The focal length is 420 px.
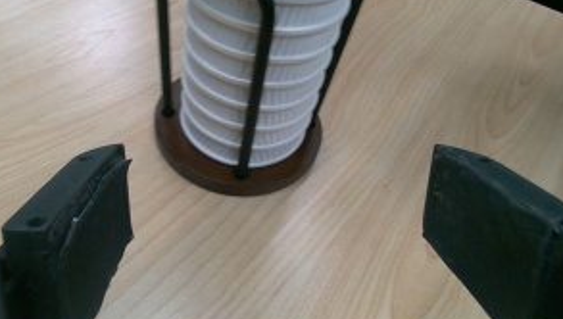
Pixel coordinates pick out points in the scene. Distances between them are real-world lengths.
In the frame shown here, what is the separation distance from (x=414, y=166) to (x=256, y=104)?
13.9 centimetres

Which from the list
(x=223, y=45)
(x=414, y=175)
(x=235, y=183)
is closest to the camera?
(x=223, y=45)

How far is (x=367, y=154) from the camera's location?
0.285 meters

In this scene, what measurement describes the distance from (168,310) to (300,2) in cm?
14.8

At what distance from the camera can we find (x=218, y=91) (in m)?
0.203

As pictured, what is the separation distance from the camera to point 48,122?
24.5cm

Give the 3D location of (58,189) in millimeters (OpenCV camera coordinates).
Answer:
(-40, 5, 71)

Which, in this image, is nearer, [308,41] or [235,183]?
[308,41]

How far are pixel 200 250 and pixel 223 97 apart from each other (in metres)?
0.080

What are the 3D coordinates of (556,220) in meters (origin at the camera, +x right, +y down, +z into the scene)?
(0.043, 0.009, 0.071)

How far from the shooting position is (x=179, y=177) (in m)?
0.240

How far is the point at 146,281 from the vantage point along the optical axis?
0.647 feet

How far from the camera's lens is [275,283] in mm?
212

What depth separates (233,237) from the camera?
0.223m

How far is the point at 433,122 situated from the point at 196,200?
18.8 centimetres

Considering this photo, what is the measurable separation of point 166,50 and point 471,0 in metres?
0.383

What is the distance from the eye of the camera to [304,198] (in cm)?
25.0

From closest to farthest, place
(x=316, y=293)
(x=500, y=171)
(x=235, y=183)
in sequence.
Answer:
(x=500, y=171) → (x=316, y=293) → (x=235, y=183)

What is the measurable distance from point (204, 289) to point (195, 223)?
3.7 centimetres

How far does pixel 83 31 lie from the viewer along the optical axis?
30.8 cm

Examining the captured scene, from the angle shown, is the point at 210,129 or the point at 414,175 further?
the point at 414,175

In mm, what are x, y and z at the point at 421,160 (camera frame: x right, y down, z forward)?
(92, 0, 292)

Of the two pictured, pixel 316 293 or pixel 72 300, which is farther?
pixel 316 293
